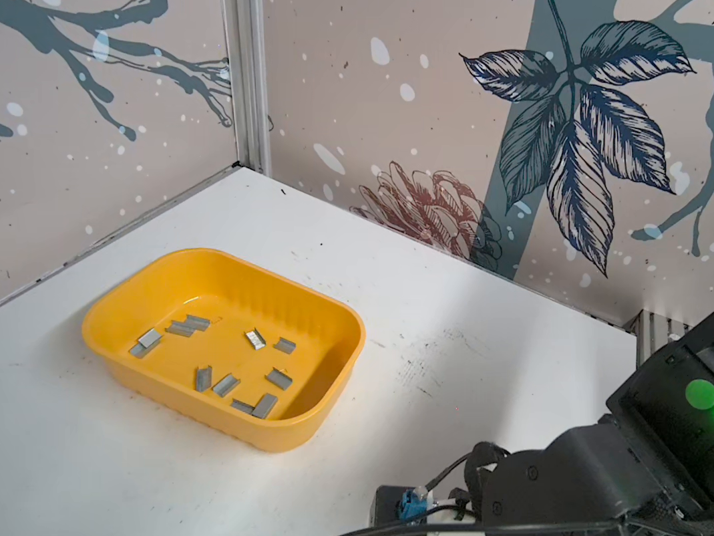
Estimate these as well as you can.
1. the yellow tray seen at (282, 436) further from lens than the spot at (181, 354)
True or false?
False
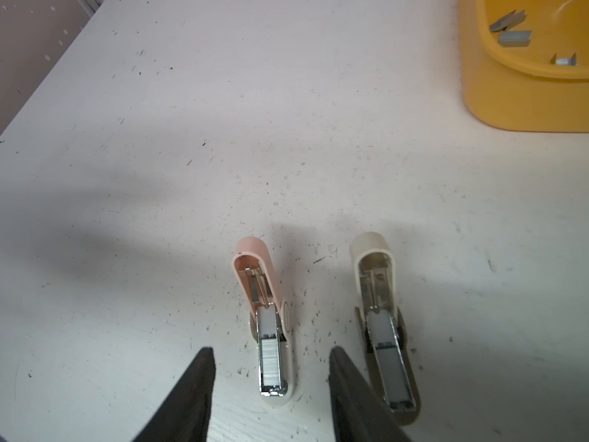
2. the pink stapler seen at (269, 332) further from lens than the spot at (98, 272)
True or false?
False
